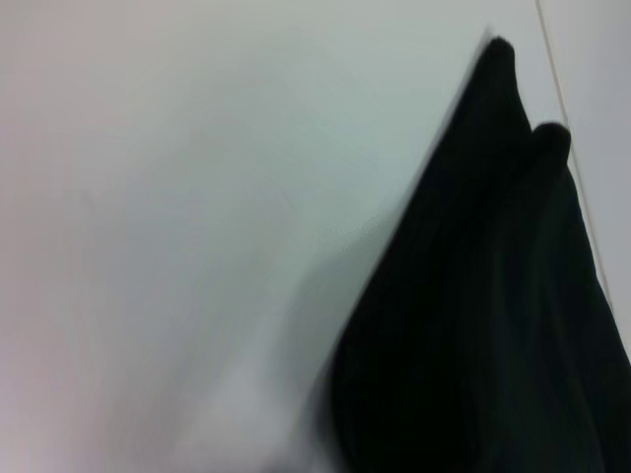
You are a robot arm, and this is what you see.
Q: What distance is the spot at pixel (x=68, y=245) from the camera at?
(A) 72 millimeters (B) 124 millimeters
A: (B)
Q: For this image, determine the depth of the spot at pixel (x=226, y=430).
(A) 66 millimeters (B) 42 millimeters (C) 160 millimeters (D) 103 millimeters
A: (C)
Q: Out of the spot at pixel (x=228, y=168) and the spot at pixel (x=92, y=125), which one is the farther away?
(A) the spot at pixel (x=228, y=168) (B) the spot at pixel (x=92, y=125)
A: (A)
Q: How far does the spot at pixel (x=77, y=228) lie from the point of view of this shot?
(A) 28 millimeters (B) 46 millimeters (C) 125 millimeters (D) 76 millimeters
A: (C)
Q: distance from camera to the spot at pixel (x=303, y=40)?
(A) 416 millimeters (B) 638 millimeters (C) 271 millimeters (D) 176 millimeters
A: (D)
